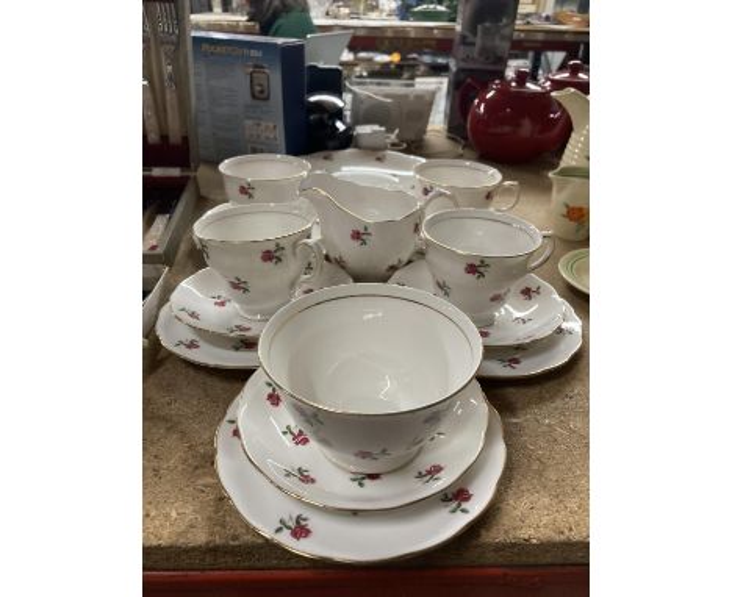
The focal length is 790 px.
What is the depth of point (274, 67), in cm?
85.2
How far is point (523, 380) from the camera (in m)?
0.582
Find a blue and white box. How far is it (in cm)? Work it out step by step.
Position in the image: (249, 94)
Edge pixels: (232, 33), (263, 152)
Span in the image = sqrt((263 - 232)^2 + (152 - 33)^2) = 123 px
Real span: about 13.7 cm
Depth = focal length * real span / span in the image = 790 * 13.7 / 123 = 88.0 cm
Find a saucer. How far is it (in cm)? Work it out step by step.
Position in the image: (357, 527)
Edge pixels: (232, 502), (485, 508)
Span in the image = sqrt((485 - 232)^2 + (508 - 502)^2) = 253 px
Real span: about 15.2 cm
Depth = focal length * real span / span in the image = 790 * 15.2 / 253 = 47.5 cm
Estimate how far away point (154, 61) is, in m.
0.801
